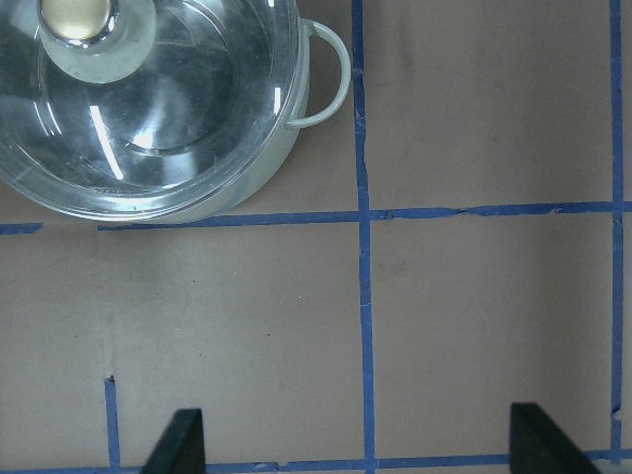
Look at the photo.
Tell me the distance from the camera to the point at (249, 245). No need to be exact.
That's 474 mm.
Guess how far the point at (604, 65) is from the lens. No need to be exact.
I'd say 458 mm.
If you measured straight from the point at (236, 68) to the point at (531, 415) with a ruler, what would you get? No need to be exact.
Best guess: 312 mm.
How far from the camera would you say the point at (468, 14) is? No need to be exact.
Its depth is about 456 mm.
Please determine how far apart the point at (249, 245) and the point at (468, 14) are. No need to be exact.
Just about 295 mm.
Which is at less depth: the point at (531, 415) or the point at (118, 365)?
The point at (531, 415) is in front.
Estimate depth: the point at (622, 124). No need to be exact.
Roughly 462 mm.
